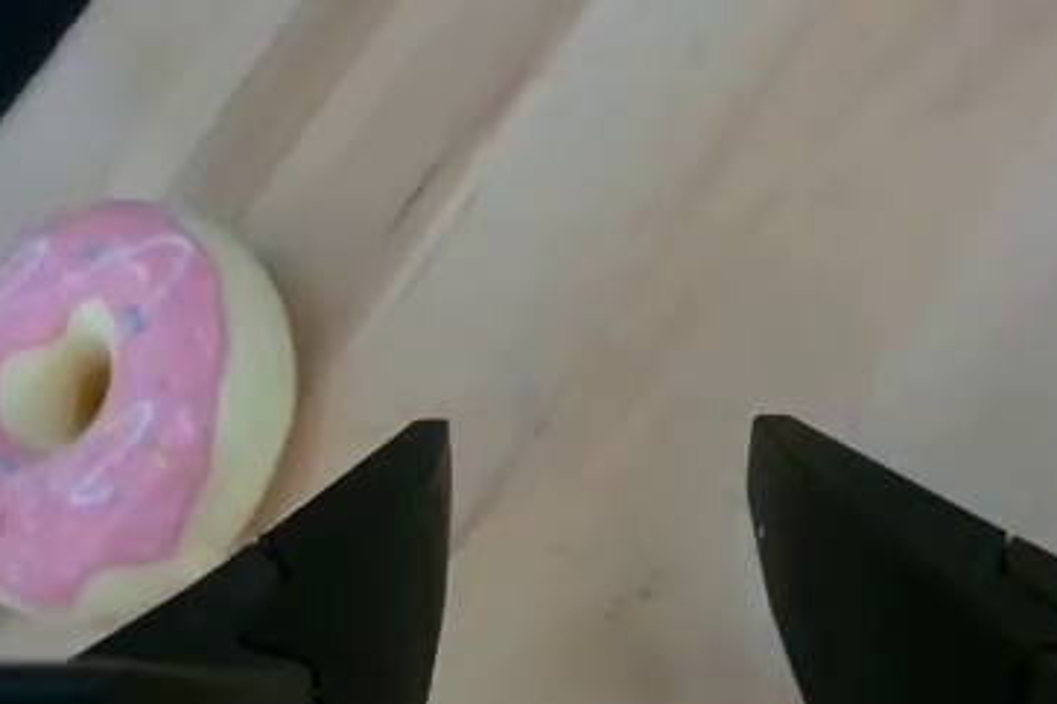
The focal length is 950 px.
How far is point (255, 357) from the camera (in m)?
0.183
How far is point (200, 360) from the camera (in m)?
0.183
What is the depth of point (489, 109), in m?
0.211
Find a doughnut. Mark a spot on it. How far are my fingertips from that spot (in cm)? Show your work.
Where the fingertips would meet: at (619, 476), depth ~ 10.9 cm
Doughnut: at (109, 392), depth ~ 18.8 cm
Ahead = object depth - fingertip depth = 18.8 - 10.9 = 7.9 cm
Right of the fingertips ~ -9.3 cm
Down from the fingertips ~ -0.3 cm
Distance = sqrt(ahead**2 + right**2 + down**2) = sqrt(7.9**2 + (-9.3)**2 + (-0.3)**2) = 12.2 cm
